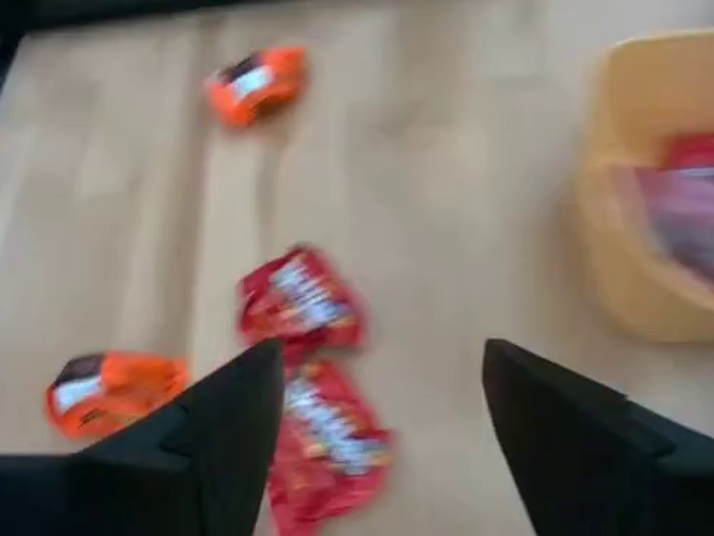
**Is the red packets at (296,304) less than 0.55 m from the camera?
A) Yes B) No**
A) Yes

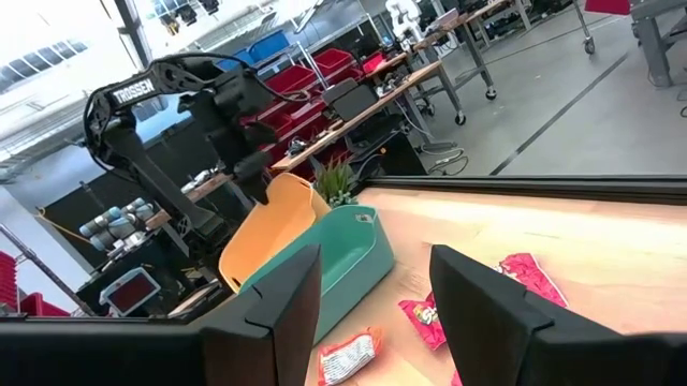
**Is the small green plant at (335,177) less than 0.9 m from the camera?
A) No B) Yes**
B) Yes

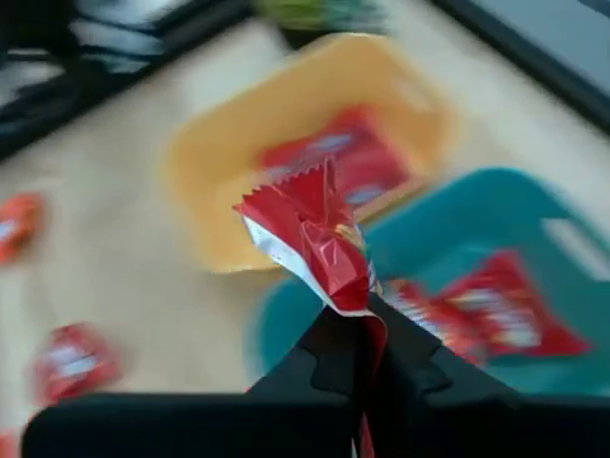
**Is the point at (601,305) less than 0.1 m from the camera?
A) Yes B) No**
B) No

